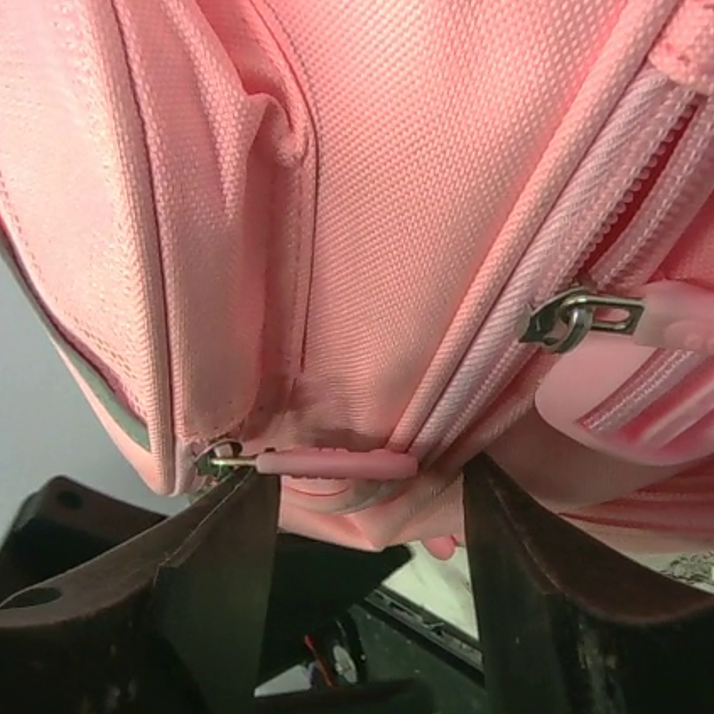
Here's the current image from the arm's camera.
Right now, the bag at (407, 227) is 3in from the gripper tips.
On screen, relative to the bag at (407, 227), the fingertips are lower.
